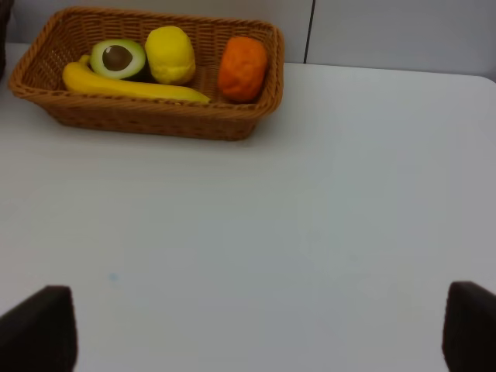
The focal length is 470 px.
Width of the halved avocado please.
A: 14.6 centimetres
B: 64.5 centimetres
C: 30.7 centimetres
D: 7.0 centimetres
D
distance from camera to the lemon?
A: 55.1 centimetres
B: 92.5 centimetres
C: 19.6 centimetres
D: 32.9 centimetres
A
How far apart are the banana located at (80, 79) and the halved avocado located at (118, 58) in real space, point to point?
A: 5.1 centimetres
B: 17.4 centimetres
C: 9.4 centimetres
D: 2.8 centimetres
A
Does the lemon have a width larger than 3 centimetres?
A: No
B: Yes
B
